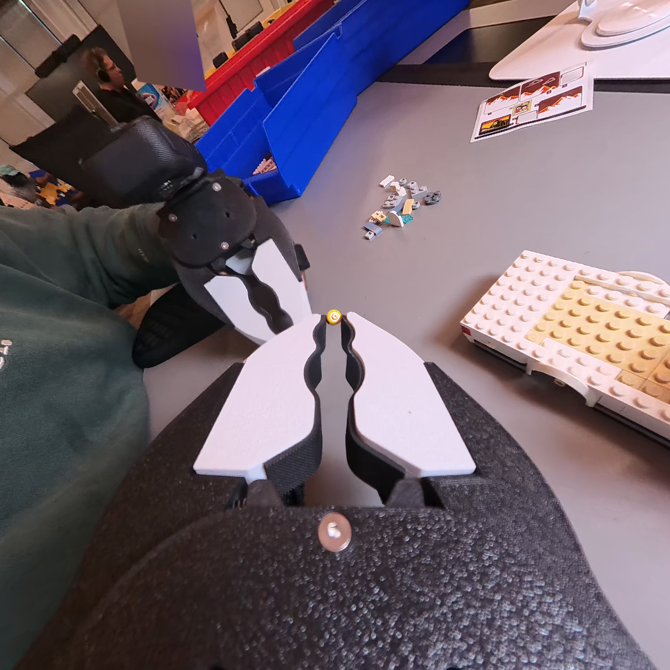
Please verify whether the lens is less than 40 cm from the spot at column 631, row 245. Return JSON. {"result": true}
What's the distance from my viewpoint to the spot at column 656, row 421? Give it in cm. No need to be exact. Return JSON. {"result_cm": 11}
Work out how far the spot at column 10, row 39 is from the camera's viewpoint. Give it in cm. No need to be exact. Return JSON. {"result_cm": 412}
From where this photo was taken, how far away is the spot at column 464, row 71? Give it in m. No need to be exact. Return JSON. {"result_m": 0.39}
